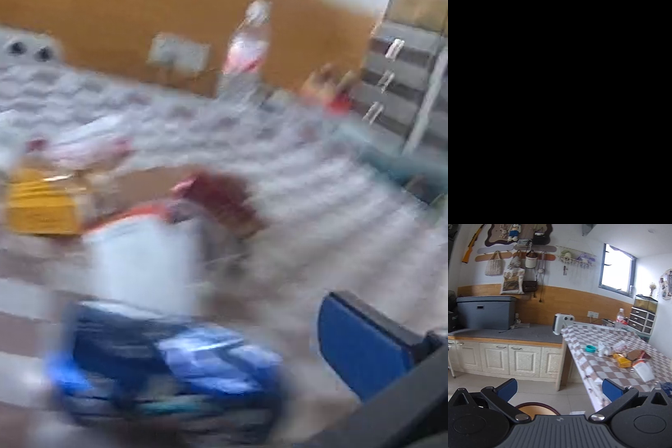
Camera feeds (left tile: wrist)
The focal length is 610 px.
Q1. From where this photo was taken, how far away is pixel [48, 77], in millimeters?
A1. around 892 millimeters

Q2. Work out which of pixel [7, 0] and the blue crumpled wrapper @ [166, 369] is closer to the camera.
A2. the blue crumpled wrapper @ [166, 369]

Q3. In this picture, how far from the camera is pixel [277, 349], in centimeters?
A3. around 38.8 centimeters

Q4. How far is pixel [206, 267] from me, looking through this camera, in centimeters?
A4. around 39.5 centimeters

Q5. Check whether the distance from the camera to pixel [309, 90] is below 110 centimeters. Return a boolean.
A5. false

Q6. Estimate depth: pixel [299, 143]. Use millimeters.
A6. around 1008 millimeters

